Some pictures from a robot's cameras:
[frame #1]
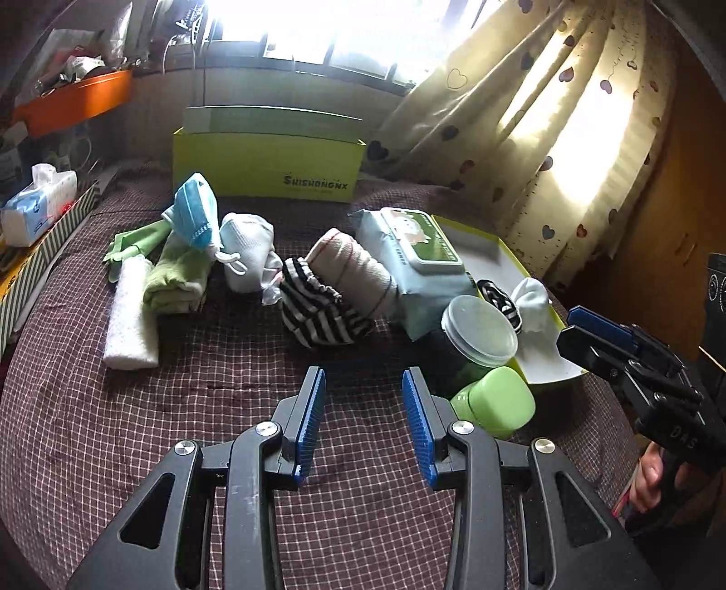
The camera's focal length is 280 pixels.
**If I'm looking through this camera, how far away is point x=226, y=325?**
210 millimetres

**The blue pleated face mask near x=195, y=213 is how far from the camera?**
189 millimetres

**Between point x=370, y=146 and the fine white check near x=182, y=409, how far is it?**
586 millimetres

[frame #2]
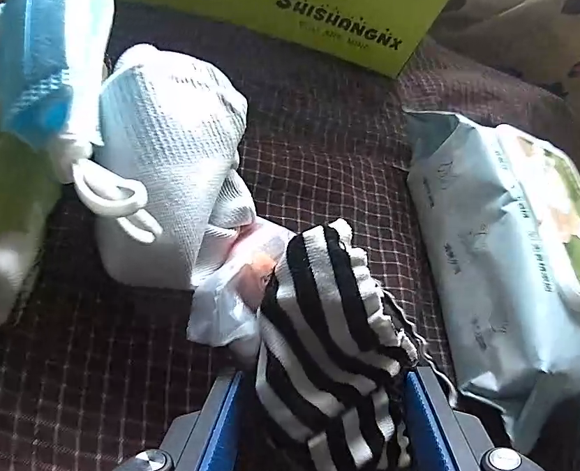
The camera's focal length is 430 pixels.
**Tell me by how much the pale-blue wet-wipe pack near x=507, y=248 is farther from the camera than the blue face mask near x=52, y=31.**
59 millimetres

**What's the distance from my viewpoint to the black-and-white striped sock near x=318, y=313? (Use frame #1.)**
199 millimetres

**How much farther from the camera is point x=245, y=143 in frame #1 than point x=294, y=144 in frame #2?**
87 millimetres

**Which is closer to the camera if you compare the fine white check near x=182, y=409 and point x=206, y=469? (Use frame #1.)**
point x=206, y=469

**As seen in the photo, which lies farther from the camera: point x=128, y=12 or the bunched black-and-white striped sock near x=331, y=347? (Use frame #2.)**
point x=128, y=12

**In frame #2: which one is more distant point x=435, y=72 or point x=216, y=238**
point x=435, y=72

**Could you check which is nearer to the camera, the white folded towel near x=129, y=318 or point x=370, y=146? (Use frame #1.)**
the white folded towel near x=129, y=318

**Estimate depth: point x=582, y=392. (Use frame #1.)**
275 millimetres

